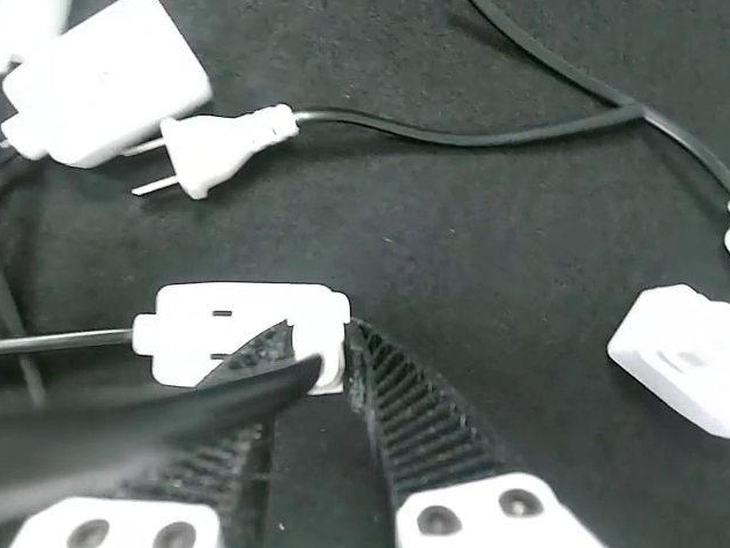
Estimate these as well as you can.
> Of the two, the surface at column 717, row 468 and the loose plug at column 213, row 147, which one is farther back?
the surface at column 717, row 468
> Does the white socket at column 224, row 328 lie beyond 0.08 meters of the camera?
yes
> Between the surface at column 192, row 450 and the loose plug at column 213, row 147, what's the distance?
0.095 meters
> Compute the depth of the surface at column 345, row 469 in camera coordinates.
0.161 meters
